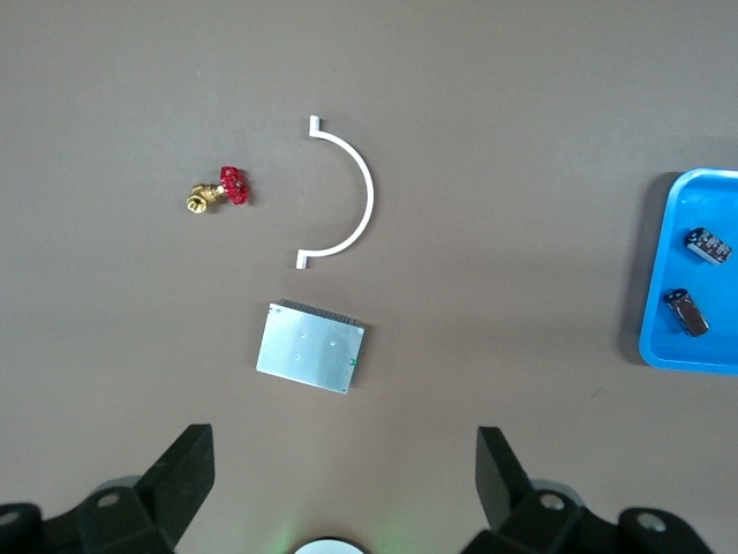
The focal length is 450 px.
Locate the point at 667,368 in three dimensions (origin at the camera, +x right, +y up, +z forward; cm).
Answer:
(39.6, -11.7, 59.5)

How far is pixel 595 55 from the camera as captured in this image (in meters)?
0.555

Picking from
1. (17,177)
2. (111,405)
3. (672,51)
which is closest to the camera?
(672,51)

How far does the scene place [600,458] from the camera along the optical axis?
655mm

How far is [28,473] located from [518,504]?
33.88 inches

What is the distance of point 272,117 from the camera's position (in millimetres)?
585

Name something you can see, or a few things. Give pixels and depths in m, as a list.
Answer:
- grey metal box (310, 349): 0.602 m

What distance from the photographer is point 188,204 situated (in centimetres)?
58.1

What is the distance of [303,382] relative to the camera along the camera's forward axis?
0.651 m

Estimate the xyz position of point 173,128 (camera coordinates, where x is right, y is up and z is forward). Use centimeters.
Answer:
(-26.6, 20.4, 59.3)

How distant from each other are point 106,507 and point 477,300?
1.825 ft

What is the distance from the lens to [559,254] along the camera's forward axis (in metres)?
0.603

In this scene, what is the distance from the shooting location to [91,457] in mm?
688

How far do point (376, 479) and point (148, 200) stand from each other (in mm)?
522

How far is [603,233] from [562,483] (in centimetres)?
37.3

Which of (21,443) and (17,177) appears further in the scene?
(21,443)

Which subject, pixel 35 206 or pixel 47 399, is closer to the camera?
pixel 35 206

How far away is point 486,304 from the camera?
619mm
